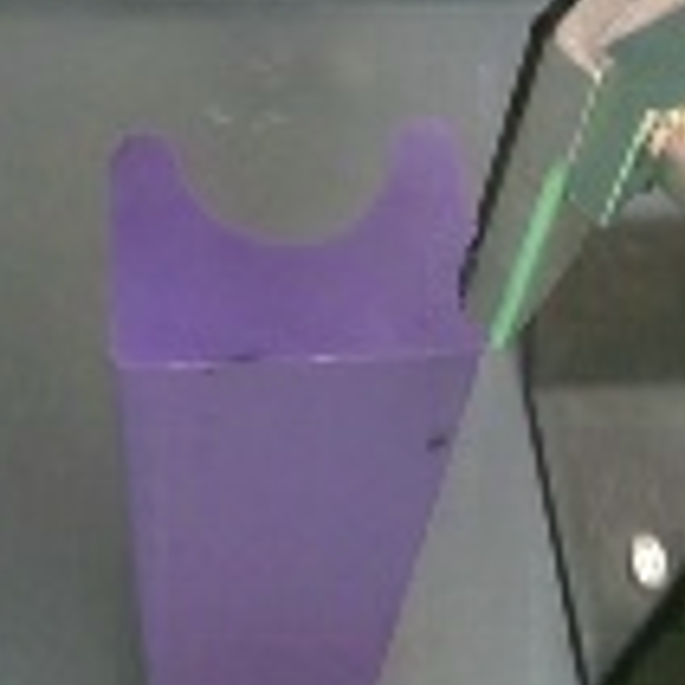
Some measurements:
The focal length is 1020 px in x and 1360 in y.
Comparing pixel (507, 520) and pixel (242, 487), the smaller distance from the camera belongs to pixel (242, 487).
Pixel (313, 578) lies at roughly 8.3 inches from the camera.
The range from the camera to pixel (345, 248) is 6.5 inches.
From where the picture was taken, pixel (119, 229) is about 6.4 inches away.
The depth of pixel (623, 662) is 10.7 inches.
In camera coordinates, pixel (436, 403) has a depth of 6.7 inches.
